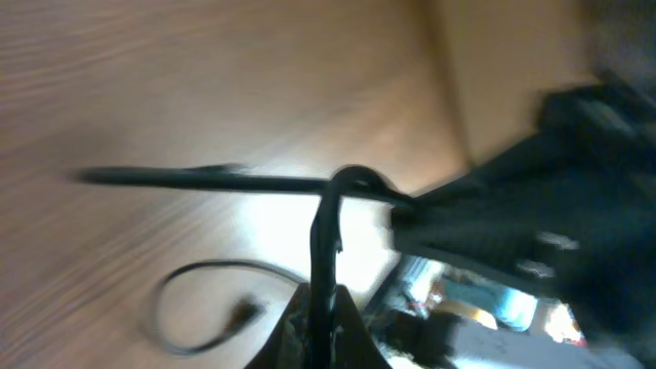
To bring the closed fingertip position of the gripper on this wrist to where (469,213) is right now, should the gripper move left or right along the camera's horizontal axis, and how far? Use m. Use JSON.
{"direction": "right", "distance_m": 0.056}

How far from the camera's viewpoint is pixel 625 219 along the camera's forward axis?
0.362ft

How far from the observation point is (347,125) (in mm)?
526

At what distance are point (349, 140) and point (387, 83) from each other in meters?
0.158

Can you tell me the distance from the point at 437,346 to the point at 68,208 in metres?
0.472

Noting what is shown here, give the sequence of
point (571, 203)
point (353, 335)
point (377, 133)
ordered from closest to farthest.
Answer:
1. point (353, 335)
2. point (571, 203)
3. point (377, 133)

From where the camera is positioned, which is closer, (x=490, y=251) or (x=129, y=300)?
(x=490, y=251)

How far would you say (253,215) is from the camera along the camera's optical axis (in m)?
0.402

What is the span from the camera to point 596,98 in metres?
0.137

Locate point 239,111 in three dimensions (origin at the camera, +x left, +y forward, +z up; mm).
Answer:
(104, 385, 86)

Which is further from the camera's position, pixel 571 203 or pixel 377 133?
pixel 377 133

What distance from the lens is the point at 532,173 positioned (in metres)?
0.127

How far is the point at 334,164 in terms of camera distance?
50.5cm

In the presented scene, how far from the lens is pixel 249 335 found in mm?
401

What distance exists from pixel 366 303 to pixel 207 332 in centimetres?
29.1

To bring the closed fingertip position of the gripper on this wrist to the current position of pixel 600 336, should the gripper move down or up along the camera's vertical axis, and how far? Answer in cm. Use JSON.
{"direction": "down", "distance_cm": 2.5}

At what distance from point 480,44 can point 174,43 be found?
2.217 ft

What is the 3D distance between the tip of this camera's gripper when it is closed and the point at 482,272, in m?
0.085

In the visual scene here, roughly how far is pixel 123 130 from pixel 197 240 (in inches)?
5.06

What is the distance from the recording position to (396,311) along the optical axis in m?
0.569

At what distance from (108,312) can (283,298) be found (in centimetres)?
20.3

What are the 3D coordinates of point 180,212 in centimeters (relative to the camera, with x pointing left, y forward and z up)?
(15.1, 33.8, -2.8)

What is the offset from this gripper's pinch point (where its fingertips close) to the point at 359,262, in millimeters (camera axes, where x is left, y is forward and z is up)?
(-51, 460, -96)

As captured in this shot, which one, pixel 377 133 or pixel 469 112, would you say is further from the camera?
pixel 469 112

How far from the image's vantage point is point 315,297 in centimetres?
8.2

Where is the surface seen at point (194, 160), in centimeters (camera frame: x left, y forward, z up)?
(14.1, 34.8, 2.6)

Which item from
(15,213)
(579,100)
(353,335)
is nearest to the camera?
(353,335)
